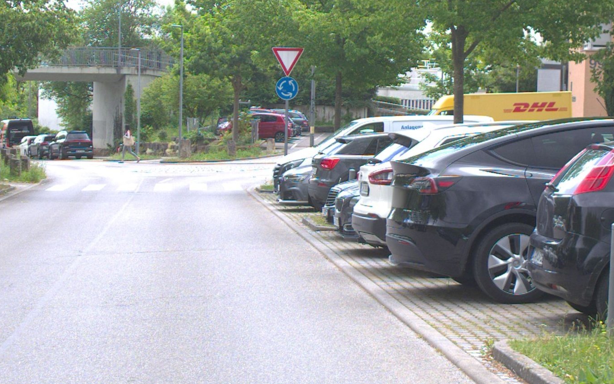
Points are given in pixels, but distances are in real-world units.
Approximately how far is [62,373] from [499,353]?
2.89m

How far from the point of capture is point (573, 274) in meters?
11.2

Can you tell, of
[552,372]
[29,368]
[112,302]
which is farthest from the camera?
[112,302]

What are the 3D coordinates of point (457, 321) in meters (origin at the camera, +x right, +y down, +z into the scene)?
(1.22, 1.04, 12.59)

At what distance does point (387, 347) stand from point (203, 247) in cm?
972

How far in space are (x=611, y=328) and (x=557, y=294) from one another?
1.47 meters

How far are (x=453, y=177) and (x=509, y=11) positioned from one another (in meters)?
13.0

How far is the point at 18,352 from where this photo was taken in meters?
11.1

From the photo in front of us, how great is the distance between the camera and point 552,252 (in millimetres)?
11667

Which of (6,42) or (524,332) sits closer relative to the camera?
(524,332)

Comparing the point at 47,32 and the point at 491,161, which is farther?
the point at 47,32

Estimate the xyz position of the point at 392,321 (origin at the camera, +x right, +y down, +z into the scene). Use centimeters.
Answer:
(71, 106, 1289)

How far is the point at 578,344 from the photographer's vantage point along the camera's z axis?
33.7 ft

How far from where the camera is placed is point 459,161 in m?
13.5

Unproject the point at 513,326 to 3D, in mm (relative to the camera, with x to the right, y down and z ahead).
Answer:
(1605, 1043, 12113)

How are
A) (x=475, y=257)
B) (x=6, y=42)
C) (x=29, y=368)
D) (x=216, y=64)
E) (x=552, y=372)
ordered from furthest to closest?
(x=216, y=64) → (x=6, y=42) → (x=475, y=257) → (x=29, y=368) → (x=552, y=372)

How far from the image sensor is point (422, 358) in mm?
10615

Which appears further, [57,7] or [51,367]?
[57,7]

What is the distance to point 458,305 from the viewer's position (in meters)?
13.8

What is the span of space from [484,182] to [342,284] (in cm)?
298

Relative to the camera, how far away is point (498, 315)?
12.9 meters

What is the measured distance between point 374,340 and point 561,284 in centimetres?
145

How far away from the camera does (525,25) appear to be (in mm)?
23894
